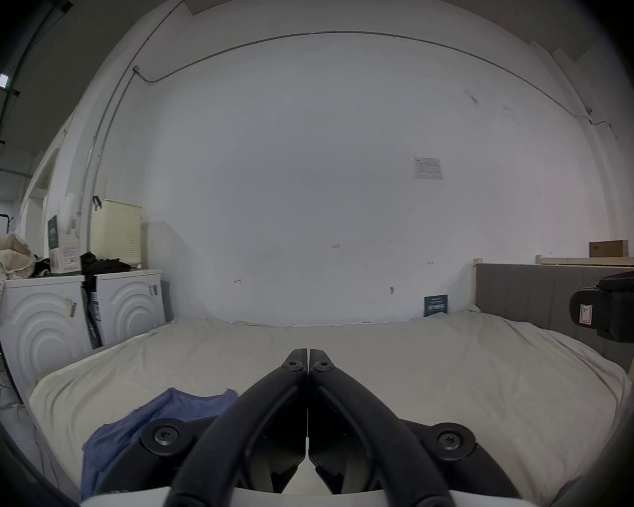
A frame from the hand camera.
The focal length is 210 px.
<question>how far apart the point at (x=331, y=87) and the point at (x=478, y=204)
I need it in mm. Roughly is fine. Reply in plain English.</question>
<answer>Estimated: 1391 millimetres.</answer>
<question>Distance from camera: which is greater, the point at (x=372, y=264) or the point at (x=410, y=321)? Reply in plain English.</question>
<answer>I'd go with the point at (x=372, y=264).</answer>
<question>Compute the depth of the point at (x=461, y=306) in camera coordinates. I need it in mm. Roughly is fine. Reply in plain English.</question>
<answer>Roughly 1163 millimetres from the viewpoint.</answer>
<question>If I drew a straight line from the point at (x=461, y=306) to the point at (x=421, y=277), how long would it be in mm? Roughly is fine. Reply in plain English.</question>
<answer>Just about 383 millimetres.</answer>
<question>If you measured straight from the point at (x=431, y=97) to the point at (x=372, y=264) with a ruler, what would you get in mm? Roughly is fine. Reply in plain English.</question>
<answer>1482 millimetres or so.</answer>
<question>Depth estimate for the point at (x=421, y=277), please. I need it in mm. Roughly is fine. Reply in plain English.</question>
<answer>1199 millimetres or so.</answer>
